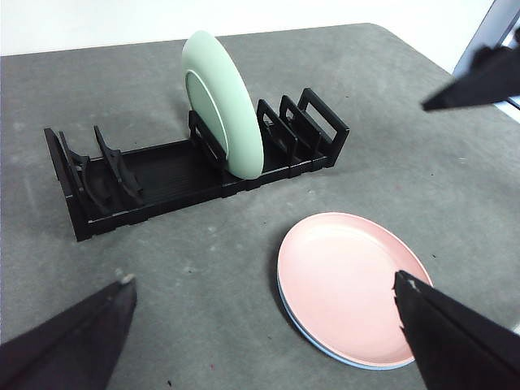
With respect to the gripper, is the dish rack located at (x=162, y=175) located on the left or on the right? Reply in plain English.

In this image, the dish rack located at (x=162, y=175) sits on the gripper's left.

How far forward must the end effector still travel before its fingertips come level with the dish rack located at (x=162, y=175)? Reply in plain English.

Measured along the approach axis, the fingertips are short of the dish rack located at (x=162, y=175) by 40.0 centimetres.

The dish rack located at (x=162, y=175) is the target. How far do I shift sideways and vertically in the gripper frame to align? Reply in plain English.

To line the gripper up with the dish rack located at (x=162, y=175) in its own frame, it should move 14.9 centimetres left and 8.7 centimetres down.

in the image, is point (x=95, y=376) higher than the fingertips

No.

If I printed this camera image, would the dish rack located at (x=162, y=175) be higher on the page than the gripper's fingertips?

Yes.

